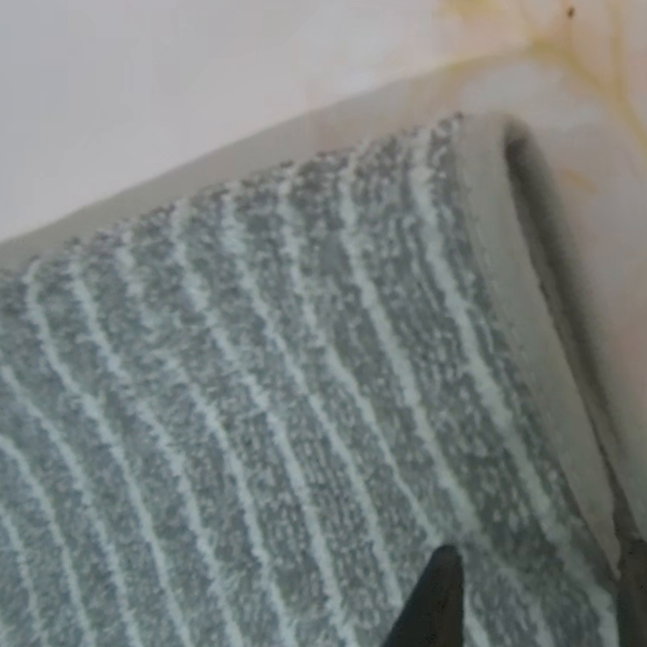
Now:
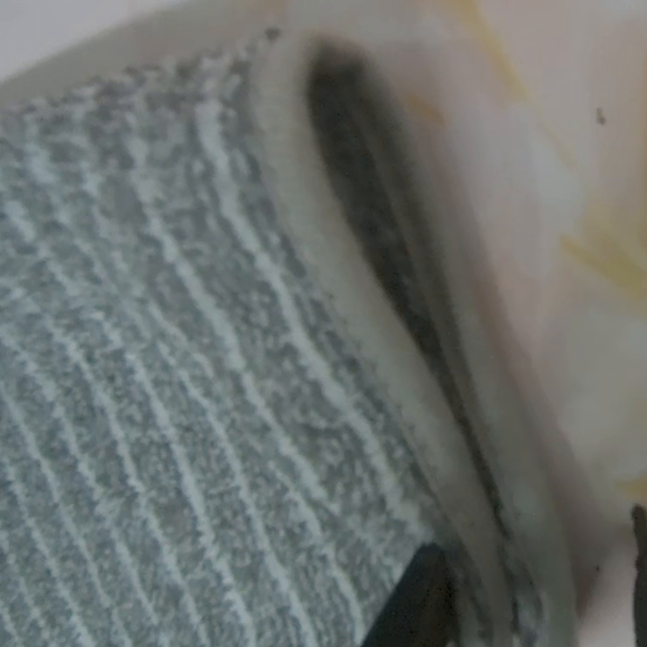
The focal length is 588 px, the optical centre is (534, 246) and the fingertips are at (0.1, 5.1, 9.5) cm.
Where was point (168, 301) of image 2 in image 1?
[352, 346]
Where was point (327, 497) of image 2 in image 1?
[480, 528]
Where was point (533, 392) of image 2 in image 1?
out of view
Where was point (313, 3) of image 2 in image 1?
[483, 97]
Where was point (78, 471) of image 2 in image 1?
[195, 548]
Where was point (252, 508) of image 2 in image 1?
[386, 562]
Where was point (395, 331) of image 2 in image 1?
[558, 357]
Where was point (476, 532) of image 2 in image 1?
[622, 559]
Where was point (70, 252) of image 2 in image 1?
[242, 317]
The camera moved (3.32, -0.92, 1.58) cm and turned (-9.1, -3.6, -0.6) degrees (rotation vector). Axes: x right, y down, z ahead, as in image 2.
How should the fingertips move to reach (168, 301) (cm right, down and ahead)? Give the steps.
Same point in image 1: (352, 346)
Lens distortion: small
Corrected for the turn = (352, 346) rotated by (9.1, 3.6, 0.6) degrees = (393, 249)
Disparity in x = 393 - 168 = 225 px
Pixels from centre = 393 - 534 = -141 px
Depth = (focal length * move right - pixels from centre * move ahead) / disparity = (588 * 3.32 - (-141) * 1.58) / 225 = (1952.16 - (-222.78)) / 225 = 2174.94 / 225 = 9.7 cm
Right of the camera = (x - centre x) * depth / focal length = (168 - 534) * 9.7 / 588 = -6.0 cm
Down from the camera = (y - centre y) * depth / focal length = (301 - 246) * 9.7 / 588 = 0.9 cm
From the fingertips = (right, down, depth) - fingertips = (-6.0, 0.9, 9.7) - (0.1, 5.1, 9.5) = (-6.1, -4.2, 0.2) cm
Between the fingers? no
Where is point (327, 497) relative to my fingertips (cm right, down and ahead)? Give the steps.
Same point in image 1: (480, 528)
Lens distortion: small
Corrected for the turn = (480, 528) rotated by (9.1, 3.6, 0.6) degrees = (517, 419)
Disparity in x = 517 - 327 = 190 px
Pixels from centre = 517 - 534 = -17 px
Depth = (focal length * move right - pixels from centre * move ahead) / disparity = (588 * 3.32 - (-17) * 1.58) / 190 = (1952.16 - (-26.86)) / 190 = 1979.02 / 190 = 10.4 cm
Right of the camera: about -3.7 cm
Down from the camera: about 4.1 cm
From the fingertips = (right, down, depth) - fingertips = (-3.7, 4.1, 10.4) - (0.1, 5.1, 9.5) = (-3.8, -1.0, 0.9) cm
Between the fingers? maybe
